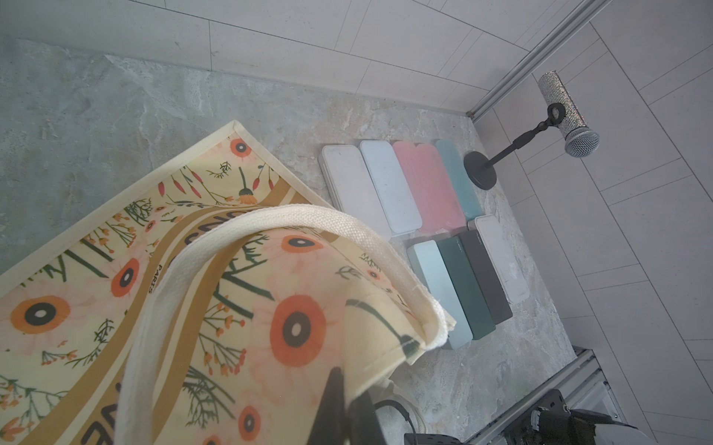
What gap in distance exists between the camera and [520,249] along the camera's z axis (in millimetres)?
685

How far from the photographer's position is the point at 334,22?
46.6cm

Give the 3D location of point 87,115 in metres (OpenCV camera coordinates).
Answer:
(-0.368, -0.159, 0.353)

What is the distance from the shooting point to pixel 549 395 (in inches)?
20.56

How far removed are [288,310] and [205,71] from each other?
1.671 ft

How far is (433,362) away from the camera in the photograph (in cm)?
45.3

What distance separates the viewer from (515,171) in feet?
2.541

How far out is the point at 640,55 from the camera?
0.544 m

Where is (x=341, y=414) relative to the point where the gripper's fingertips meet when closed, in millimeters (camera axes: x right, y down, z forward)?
(-2, -2, -23)

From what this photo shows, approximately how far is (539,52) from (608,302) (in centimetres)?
63.8

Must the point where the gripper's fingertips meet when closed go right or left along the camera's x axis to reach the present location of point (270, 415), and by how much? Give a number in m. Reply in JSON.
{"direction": "left", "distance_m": 0.034}

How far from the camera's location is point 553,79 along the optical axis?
1.831ft

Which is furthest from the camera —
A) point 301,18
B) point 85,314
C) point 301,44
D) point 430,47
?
point 430,47

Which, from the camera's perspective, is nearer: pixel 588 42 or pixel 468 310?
pixel 468 310

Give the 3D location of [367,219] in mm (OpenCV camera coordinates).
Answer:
(39, -25, 464)

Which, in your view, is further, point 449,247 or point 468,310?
point 449,247

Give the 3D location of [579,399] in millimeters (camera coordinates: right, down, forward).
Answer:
(541, 359, 574)

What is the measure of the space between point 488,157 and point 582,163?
237 millimetres

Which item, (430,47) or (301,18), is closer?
(301,18)

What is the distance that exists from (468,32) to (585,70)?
324mm

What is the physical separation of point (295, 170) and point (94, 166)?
0.908ft

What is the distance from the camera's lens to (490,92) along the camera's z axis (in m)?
0.775

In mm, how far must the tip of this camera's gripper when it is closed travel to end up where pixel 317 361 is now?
22

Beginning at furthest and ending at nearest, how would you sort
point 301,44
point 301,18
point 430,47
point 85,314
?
1. point 430,47
2. point 301,44
3. point 301,18
4. point 85,314

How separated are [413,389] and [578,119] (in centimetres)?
58.8

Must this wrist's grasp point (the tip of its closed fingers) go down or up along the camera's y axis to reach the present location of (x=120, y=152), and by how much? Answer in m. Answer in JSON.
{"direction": "up", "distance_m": 0.161}

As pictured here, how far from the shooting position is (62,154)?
326mm
